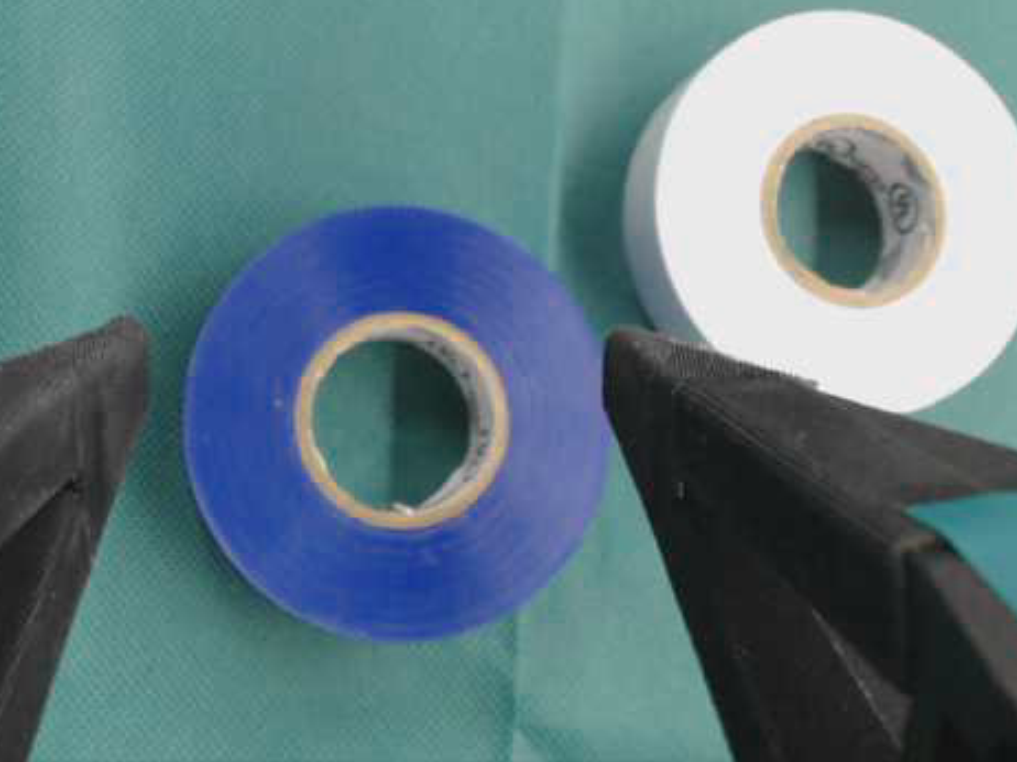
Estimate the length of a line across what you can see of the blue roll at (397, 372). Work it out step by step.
Real size ≈ 7.0 cm
Edge pixels: (397, 208), (397, 639)
Size in the image = 639 − 208 = 431 px
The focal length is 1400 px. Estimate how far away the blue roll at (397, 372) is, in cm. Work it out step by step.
Depth = focal length × real size / size in the image = 1400 × 7.0 / 431 = 22.7 cm
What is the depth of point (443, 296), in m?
0.233
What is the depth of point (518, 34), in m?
0.265
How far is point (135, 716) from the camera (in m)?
0.232
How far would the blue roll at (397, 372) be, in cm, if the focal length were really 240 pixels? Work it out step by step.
Depth = focal length × real size / size in the image = 240 × 7.0 / 431 = 3.9 cm
